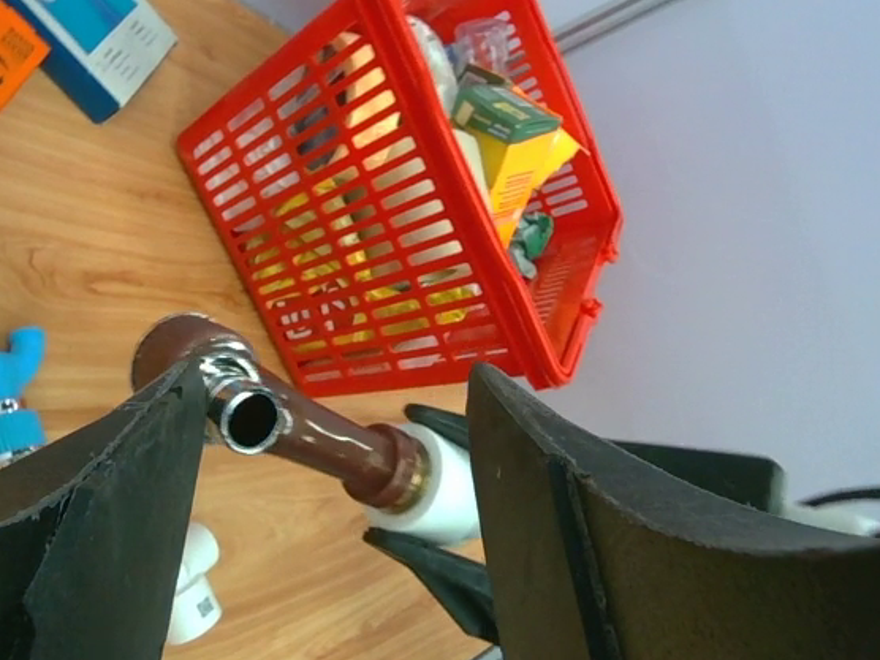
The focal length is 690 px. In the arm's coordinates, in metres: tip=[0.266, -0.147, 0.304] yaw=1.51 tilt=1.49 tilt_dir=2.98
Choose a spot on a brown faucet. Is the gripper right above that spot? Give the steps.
Brown faucet: pixel (266, 418)
Spot straight below the gripper: (231, 405)
Offset right in the picture ≈ 0.011 m
Offset up in the picture ≈ 0.000 m
Picture right, in the arm's axes = (cos(yaw), sin(yaw)) = (cos(1.51), sin(1.51)) = (0.061, 0.998)
Picture up, in the arm's axes = (-sin(yaw), cos(yaw)) = (-0.998, 0.061)
Move = offset right * picture right + offset up * picture up = 0.011 * (0.061, 0.998) + 0.000 * (-0.998, 0.061) = (0.001, 0.011) m
Target = tip + move = (0.266, -0.147) + (0.001, 0.011) = (0.267, -0.136) m
Length of the move = sqrt(0.001^2 + 0.011^2) = 0.011 m
Lined up (within 0.02 m)? 0.011 < 0.02, so yes
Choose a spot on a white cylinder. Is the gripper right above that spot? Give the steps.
White cylinder: pixel (439, 518)
Spot straight below the gripper: (231, 405)
Offset right in the picture ≈ 0.094 m
Offset up in the picture ≈ -0.009 m
Picture right, in the arm's axes = (cos(yaw), sin(yaw)) = (cos(1.51), sin(1.51)) = (0.061, 0.998)
Picture up, in the arm's axes = (-sin(yaw), cos(yaw)) = (-0.998, 0.061)
Move = offset right * picture right + offset up * picture up = 0.094 * (0.061, 0.998) + (-0.009) * (-0.998, 0.061) = (0.015, 0.093) m
Target = tip + move = (0.266, -0.147) + (0.015, 0.093) = (0.281, -0.054) m
Length of the move = sqrt(0.015^2 + 0.093^2) = 0.094 m
Lined up (within 0.02 m)? 0.094 >= 0.02, so no
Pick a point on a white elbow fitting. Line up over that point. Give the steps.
White elbow fitting: pixel (197, 610)
Spot straight below the gripper: (231, 405)
Offset right in the picture ≈ 0.199 m, ignoring height (the point only appears left of the landing spot because of the viewpoint)
Offset up in the picture ≈ -0.013 m
Picture right, in the arm's axes = (cos(yaw), sin(yaw)) = (cos(1.51), sin(1.51)) = (0.061, 0.998)
Picture up, in the arm's axes = (-sin(yaw), cos(yaw)) = (-0.998, 0.061)
Move = offset right * picture right + offset up * picture up = 0.199 * (0.061, 0.998) + (-0.013) * (-0.998, 0.061) = (0.025, 0.198) m
Target = tip + move = (0.266, -0.147) + (0.025, 0.198) = (0.291, 0.051) m
Length of the move = sqrt(0.025^2 + 0.198^2) = 0.200 m
Already lined up (within 0.02 m)? 0.200 >= 0.02, so no
